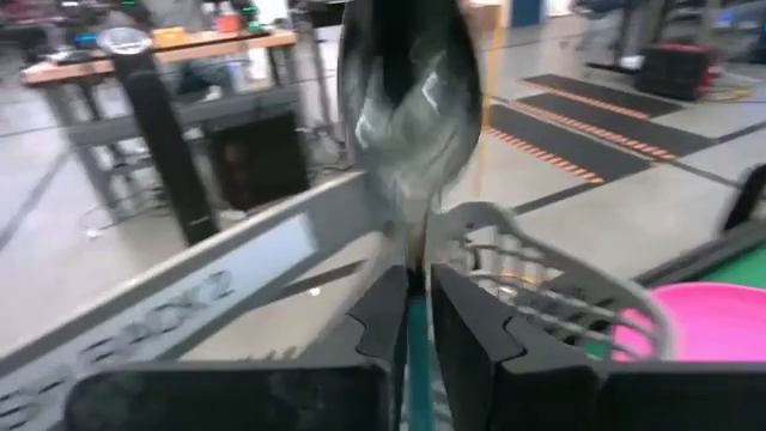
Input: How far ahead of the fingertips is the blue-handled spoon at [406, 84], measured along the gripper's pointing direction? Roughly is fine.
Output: 2 cm
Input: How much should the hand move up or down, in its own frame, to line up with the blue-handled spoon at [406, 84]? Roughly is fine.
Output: up 5 cm
